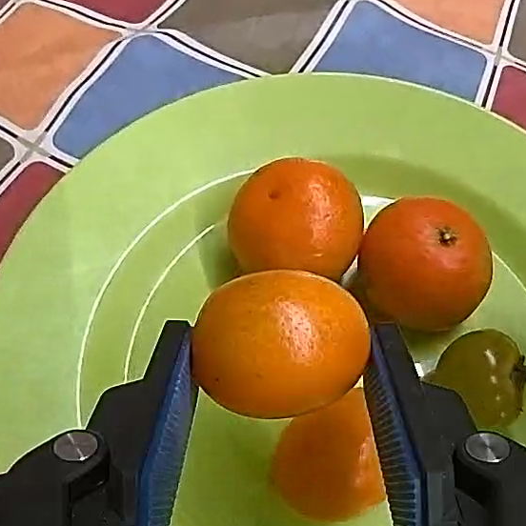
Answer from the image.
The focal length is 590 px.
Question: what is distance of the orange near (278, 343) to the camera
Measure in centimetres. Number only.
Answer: 10

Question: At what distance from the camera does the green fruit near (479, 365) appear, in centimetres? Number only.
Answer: 15

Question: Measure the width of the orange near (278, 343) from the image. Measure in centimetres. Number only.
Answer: 3

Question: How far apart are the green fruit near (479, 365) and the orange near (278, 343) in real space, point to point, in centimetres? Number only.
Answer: 7

